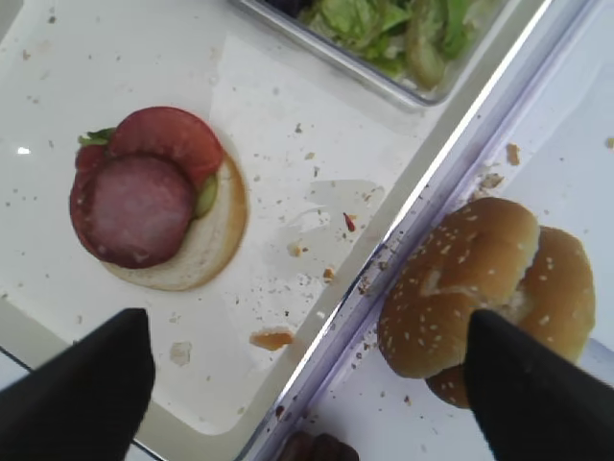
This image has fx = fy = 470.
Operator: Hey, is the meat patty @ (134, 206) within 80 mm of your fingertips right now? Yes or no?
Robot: no
